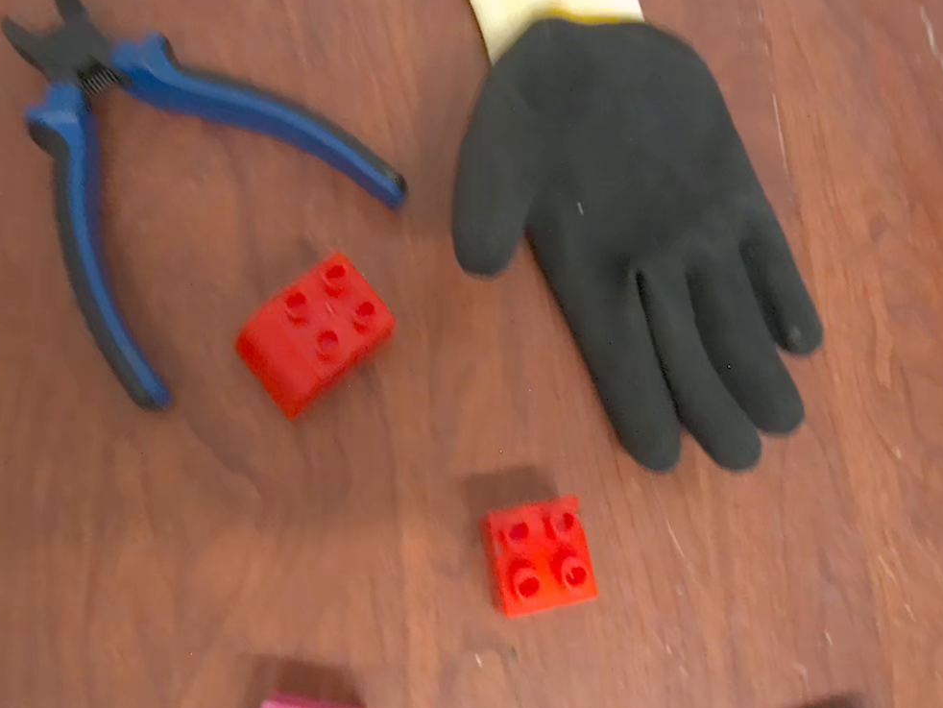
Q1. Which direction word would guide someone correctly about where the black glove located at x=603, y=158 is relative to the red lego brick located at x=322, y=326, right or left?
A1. right

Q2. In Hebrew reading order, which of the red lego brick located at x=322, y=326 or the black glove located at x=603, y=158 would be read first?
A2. the black glove

